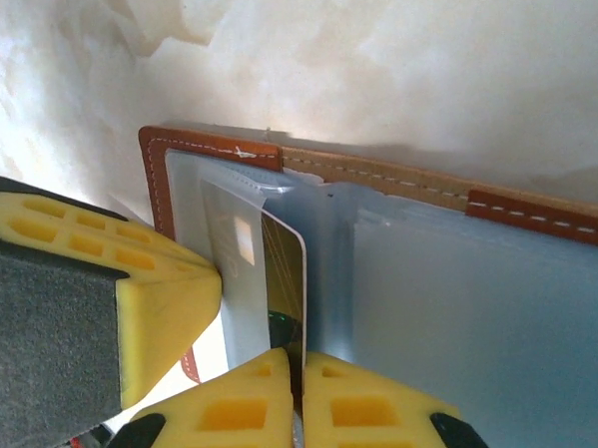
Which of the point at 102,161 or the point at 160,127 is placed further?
the point at 102,161

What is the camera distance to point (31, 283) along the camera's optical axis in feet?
0.257

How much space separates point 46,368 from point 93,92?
0.100 metres

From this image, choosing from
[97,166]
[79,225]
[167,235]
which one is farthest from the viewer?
[97,166]

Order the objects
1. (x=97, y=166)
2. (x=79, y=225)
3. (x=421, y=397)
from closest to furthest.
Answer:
(x=421, y=397) < (x=79, y=225) < (x=97, y=166)

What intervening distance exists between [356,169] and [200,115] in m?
0.052

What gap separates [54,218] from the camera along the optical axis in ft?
0.336

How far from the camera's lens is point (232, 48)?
94 mm

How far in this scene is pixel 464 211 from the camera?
71 millimetres

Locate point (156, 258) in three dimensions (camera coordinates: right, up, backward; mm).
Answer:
(-39, -10, -107)

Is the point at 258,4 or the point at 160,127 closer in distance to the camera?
the point at 258,4

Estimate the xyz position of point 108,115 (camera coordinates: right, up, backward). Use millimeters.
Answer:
(-69, 39, -141)

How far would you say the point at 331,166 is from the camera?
0.086 metres

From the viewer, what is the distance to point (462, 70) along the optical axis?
0.215 feet

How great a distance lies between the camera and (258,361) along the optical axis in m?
0.083

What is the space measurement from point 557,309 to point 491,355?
0.055 feet

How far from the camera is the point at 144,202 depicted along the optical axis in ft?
0.481

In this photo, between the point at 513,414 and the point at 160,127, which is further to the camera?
the point at 160,127

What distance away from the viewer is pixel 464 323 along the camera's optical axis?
0.079 m

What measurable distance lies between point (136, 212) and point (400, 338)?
11.2 cm

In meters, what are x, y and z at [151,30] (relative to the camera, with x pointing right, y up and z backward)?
(-0.042, 0.055, -0.110)

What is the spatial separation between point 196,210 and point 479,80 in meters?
0.086

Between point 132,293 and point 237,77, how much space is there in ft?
0.187
